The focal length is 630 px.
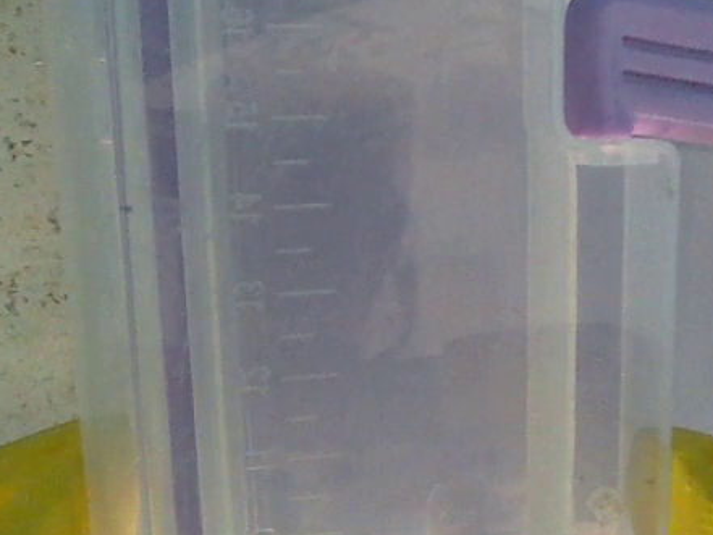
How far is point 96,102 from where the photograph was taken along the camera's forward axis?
0.18 m

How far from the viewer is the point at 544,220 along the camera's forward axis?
223mm

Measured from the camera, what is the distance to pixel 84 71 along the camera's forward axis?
177 millimetres

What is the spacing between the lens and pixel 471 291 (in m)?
0.22

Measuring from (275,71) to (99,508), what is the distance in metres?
0.14

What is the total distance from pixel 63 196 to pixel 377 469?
0.442 ft

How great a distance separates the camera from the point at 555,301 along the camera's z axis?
230 mm

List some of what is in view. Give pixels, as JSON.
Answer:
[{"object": "clear lid", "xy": [343, 165]}]

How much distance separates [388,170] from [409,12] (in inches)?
2.04

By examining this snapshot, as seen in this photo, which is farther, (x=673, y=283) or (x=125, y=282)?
(x=673, y=283)

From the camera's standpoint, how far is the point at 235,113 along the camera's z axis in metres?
0.19

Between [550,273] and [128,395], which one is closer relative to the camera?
[128,395]

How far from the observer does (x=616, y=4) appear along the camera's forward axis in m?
0.20

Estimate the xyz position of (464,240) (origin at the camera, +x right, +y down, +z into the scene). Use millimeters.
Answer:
(37, -10, 216)

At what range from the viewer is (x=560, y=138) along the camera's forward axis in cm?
22.0

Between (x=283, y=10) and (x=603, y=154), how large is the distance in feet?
0.41

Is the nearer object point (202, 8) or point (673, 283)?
point (202, 8)

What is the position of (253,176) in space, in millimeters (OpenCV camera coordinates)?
(-32, -28, 195)
